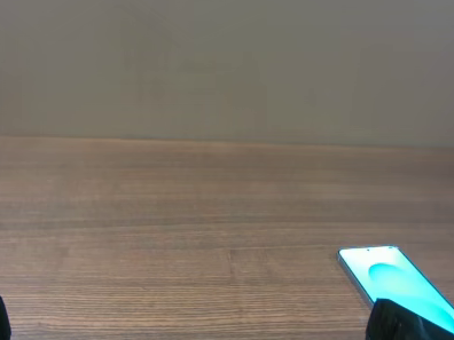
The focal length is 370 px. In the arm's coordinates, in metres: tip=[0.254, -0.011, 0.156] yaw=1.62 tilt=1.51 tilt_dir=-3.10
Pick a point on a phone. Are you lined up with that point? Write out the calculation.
Phone: at (385, 276)
Spot straight below the gripper: below the picture
Error right in the picture ≈ 0.194 m
Error up in the picture ≈ 0.199 m
Picture right, in the arm's axes = (cos(yaw), sin(yaw)) = (cos(1.62), sin(1.62)) = (-0.049, 0.999)
Picture up, in the arm's axes = (-sin(yaw), cos(yaw)) = (-0.999, -0.049)
Move = error right · picture right + error up · picture up = 0.194 · (-0.049, 0.999) + 0.199 · (-0.999, -0.049) = (-0.208, 0.184) m
New position = tip + move = (0.254, -0.011) + (-0.208, 0.184) = (0.046, 0.173) m
Length of the move = √((-0.208)² + 0.184²) = 0.278 m
Lined up (within 0.02 m)? 0.278 ≥ 0.02, so no
